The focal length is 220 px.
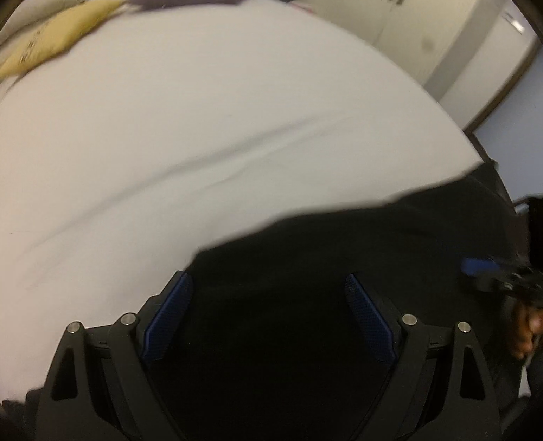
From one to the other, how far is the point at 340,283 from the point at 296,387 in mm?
68

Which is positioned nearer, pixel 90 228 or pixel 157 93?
pixel 90 228

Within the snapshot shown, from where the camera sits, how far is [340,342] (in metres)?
0.103

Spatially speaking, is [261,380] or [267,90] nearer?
[261,380]

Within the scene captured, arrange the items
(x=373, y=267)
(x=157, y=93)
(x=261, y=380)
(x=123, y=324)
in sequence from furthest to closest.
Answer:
(x=157, y=93)
(x=373, y=267)
(x=261, y=380)
(x=123, y=324)

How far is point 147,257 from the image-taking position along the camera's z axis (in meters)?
0.152

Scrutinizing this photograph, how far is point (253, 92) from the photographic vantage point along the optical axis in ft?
0.797

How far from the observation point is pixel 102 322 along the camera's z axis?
0.123 m

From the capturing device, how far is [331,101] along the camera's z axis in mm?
266

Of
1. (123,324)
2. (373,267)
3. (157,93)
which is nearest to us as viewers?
(123,324)

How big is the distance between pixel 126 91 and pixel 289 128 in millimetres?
237

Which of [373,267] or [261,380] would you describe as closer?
[261,380]

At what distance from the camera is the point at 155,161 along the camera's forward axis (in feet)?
0.604

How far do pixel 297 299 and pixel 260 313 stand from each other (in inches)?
0.90

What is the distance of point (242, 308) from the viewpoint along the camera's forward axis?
116mm

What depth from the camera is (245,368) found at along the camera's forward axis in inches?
3.79

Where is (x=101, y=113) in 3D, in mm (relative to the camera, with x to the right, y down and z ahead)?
(-226, -141, 194)

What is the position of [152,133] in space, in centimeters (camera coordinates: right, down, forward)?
(-12.9, -9.4, 19.5)

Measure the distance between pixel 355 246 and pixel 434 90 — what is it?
193.4cm

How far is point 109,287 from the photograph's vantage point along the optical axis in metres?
0.135

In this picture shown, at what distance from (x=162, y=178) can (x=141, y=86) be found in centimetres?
17.7

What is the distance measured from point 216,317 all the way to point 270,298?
33mm

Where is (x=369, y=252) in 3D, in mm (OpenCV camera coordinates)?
(68, 22, 139)
